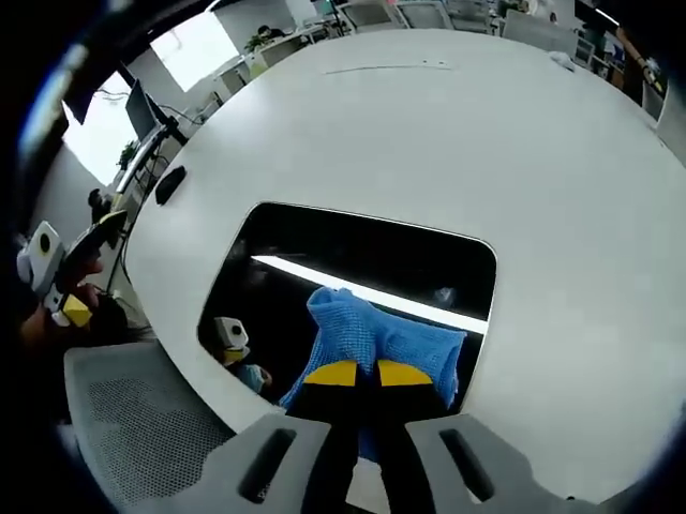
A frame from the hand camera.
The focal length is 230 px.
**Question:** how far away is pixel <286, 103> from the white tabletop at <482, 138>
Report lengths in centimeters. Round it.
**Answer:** Approx. 35 cm.

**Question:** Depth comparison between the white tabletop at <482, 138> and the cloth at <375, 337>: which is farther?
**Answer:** The white tabletop.

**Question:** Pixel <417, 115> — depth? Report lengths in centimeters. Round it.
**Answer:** Approx. 22 cm.

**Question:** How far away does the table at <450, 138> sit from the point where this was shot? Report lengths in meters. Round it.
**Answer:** Approx. 0.19 m.

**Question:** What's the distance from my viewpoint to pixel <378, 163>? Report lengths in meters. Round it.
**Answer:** Approx. 0.20 m.

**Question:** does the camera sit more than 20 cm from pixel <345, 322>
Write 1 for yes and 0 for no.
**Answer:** 0

